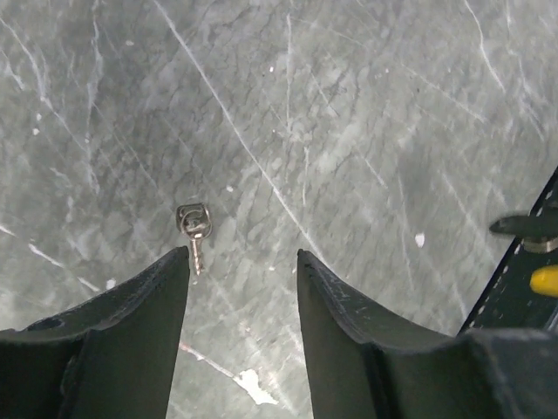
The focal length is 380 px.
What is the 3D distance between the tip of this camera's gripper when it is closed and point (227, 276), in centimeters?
14.0

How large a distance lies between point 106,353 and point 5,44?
289 millimetres

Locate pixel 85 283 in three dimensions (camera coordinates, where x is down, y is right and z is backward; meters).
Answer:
(0.053, -0.140, -0.262)

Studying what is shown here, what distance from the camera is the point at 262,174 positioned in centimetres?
29.0

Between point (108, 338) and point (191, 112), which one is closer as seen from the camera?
point (108, 338)

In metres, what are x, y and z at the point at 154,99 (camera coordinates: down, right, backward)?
(-0.081, -0.093, -0.275)

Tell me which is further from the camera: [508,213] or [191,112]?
[508,213]

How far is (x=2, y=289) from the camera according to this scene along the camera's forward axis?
0.822ft

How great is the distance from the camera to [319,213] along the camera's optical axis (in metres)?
0.298

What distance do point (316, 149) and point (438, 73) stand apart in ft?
0.413

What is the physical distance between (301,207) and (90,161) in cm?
16.0

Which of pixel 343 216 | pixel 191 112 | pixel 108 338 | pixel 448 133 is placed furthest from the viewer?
pixel 448 133

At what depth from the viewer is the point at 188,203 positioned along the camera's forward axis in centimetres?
27.8

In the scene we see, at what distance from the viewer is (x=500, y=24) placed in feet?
1.102

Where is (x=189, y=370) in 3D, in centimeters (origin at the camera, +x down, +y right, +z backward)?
(12.0, -6.7, -27.5)

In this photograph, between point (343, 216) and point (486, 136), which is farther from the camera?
point (486, 136)

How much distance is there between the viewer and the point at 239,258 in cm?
28.5

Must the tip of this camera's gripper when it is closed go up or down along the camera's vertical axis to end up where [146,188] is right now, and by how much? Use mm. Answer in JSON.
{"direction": "up", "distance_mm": 34}

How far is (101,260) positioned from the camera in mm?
265

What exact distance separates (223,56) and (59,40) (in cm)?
11.9

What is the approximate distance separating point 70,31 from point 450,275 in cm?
35.2

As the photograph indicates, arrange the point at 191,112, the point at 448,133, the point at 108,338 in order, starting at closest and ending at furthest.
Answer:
1. the point at 108,338
2. the point at 191,112
3. the point at 448,133

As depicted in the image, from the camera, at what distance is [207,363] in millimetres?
278

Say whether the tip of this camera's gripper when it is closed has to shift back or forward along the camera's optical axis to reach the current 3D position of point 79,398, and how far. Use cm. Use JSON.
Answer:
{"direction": "back", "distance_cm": 9.2}

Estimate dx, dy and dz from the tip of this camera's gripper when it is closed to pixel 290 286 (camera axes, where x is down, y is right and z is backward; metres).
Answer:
(0.041, 0.023, -0.144)

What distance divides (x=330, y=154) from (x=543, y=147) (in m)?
0.196

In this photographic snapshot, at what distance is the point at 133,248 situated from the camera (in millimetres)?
269
